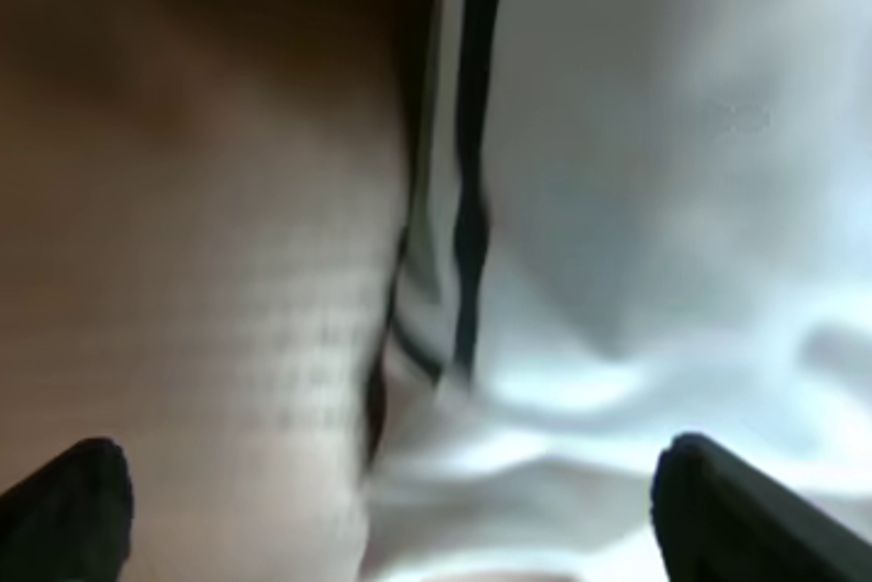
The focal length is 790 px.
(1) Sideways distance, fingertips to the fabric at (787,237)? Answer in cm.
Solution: Should be 7.6 centimetres to the right.
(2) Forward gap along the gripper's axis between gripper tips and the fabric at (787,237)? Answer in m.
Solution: About 0.061 metres, forward only.
